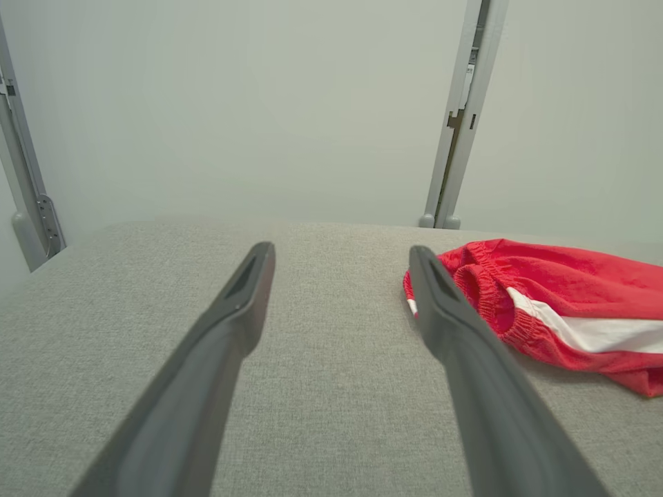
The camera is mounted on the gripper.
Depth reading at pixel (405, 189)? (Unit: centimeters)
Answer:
Around 86.7 centimetres.
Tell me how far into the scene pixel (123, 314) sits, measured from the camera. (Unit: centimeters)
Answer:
Around 30.0 centimetres.
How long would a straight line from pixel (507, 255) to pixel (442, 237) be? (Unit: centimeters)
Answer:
Around 16.5 centimetres.
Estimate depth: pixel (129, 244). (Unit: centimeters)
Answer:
Around 41.5 centimetres.
